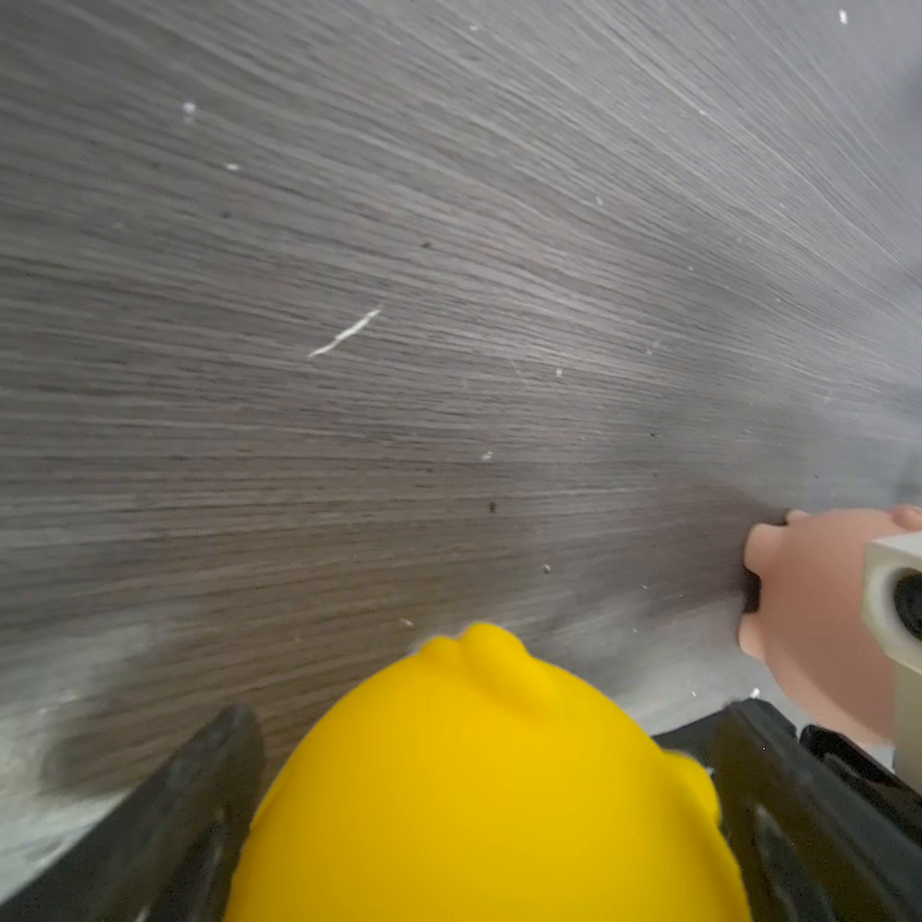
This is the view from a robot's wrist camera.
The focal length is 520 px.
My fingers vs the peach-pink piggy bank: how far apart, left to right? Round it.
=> right: 6in
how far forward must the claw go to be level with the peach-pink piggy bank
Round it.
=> 5in
